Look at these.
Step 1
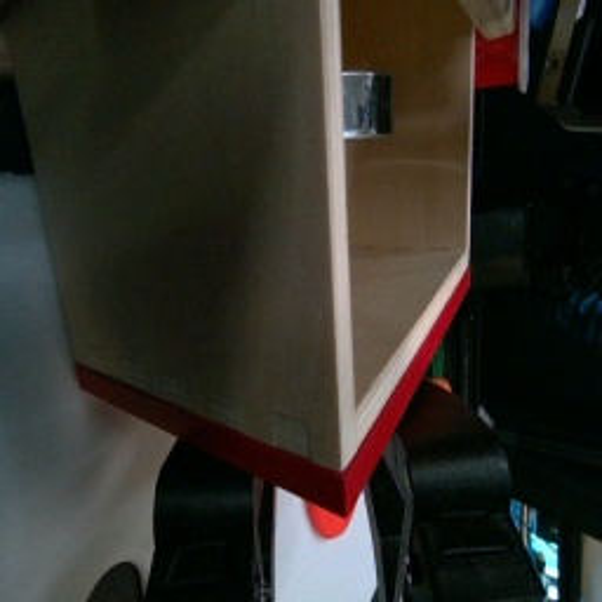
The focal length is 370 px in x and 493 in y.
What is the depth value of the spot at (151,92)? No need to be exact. Around 7 centimeters.
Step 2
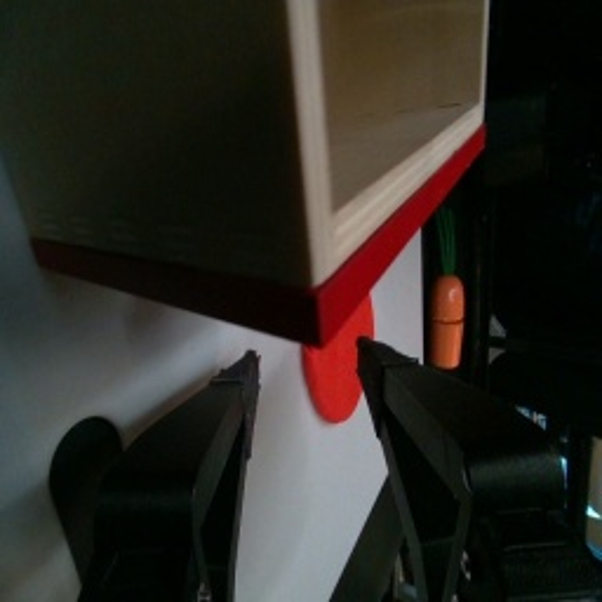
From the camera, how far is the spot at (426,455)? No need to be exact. Somewhere near 9 centimeters.
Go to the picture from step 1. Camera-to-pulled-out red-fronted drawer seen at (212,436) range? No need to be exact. It's roughly 8 centimeters from the lens.
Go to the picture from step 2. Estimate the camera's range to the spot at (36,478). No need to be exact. It's 10 centimeters away.
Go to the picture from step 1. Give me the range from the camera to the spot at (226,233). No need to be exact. Maybe 6 centimeters.
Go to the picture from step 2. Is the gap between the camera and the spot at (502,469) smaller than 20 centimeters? yes
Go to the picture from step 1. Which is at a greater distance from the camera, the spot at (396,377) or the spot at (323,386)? The spot at (396,377) is the more distant one.
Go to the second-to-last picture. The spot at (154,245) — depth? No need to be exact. Its depth is about 7 centimeters.
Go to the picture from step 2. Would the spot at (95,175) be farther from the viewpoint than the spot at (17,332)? no
